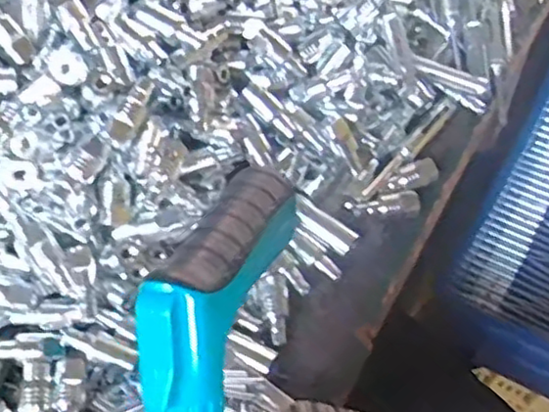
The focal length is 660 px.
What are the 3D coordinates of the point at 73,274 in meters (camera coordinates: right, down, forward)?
(-0.138, 0.047, 0.445)

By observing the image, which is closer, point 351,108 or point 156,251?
point 156,251

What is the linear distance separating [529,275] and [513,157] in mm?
163

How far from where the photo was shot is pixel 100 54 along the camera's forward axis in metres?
0.475

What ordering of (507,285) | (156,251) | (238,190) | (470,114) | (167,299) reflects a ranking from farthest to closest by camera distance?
(507,285) → (470,114) → (156,251) → (238,190) → (167,299)

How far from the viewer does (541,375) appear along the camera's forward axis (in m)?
0.689

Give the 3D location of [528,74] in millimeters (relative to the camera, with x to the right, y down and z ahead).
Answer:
(339, -175, 893)

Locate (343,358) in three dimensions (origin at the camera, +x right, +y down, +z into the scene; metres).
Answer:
(0.051, 0.115, 0.493)

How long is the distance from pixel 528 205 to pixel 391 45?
0.396 meters

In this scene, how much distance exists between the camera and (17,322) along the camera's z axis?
1.481ft

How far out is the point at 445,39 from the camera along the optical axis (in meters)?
0.632

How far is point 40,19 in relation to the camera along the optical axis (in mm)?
467

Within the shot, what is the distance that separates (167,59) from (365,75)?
0.176m

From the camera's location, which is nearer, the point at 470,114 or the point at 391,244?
the point at 391,244

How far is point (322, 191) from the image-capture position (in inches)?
21.66

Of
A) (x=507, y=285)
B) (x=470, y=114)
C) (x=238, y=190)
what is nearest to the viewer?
(x=238, y=190)

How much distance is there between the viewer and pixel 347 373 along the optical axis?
1.610 ft

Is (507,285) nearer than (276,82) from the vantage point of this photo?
No

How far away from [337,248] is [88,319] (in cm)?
19.7

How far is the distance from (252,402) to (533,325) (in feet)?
1.519

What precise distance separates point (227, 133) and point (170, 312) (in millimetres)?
263

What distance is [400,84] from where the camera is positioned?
0.556m

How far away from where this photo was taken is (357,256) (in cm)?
51.9
